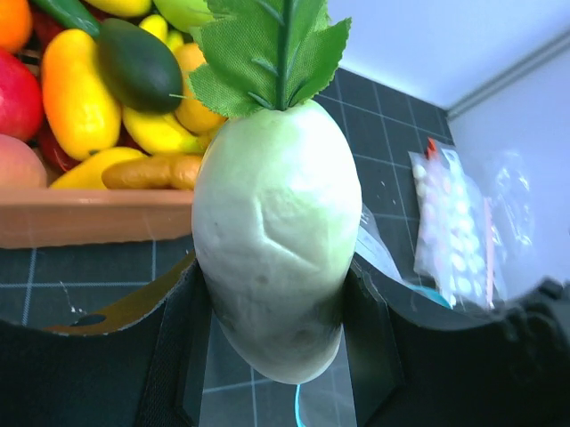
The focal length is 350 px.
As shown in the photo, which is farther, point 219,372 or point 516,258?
point 516,258

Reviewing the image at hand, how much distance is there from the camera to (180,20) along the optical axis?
1.144 ft

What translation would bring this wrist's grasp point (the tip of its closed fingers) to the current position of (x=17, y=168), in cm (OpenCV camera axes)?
(-19.1, -5.2, 10.1)

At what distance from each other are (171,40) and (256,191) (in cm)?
33.4

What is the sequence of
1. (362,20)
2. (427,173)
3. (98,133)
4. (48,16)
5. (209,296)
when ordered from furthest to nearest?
(427,173), (362,20), (48,16), (98,133), (209,296)

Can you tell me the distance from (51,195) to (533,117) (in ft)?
2.827

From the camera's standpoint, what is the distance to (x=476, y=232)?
701 mm

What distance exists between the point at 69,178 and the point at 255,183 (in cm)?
23.8

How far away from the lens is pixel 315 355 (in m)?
0.126

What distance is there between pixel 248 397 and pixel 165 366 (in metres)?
0.321

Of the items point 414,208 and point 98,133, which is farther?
point 414,208

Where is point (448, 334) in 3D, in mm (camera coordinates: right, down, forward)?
(25, 18, 53)

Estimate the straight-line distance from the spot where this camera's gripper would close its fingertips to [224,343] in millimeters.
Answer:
260

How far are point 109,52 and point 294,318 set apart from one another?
0.882 feet

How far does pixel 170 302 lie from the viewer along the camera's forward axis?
8.8 cm

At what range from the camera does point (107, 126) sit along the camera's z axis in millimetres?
286

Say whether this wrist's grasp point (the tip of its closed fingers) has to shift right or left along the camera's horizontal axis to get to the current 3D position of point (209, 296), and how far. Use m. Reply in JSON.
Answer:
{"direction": "left", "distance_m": 0.024}

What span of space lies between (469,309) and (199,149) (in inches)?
21.73

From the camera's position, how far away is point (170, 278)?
0.106 meters

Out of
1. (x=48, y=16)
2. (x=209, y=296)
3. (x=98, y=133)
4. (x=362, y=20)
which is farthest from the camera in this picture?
(x=362, y=20)

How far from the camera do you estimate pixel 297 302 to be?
10.5 cm

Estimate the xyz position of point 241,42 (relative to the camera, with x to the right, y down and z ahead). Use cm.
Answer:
(-1.0, -4.1, 8.3)

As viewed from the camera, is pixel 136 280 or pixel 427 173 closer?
pixel 136 280

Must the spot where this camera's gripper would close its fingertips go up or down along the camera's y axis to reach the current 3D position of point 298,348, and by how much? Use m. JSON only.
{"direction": "down", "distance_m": 0.028}

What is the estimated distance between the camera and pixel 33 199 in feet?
0.661

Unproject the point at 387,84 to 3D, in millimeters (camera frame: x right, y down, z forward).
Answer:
(218, -279, 744)

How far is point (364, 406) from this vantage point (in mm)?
105
